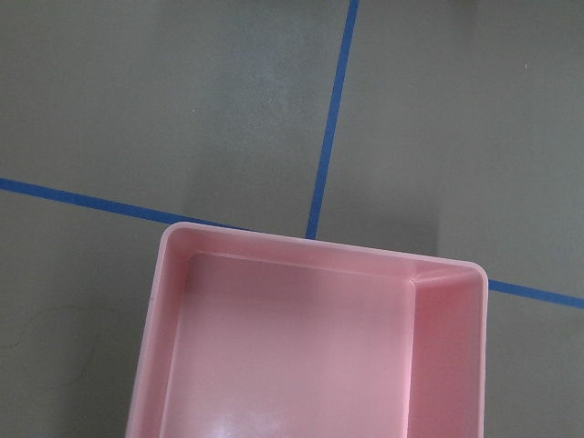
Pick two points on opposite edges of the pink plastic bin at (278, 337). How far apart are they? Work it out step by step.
Physical span ~ 24.7 cm
Opposite edges: (145, 329), (485, 340)
Span in the image = sqrt((485 - 145)**2 + (340 - 329)**2) = 340 px
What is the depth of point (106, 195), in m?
0.390
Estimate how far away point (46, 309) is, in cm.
36.6
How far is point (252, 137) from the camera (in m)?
0.420
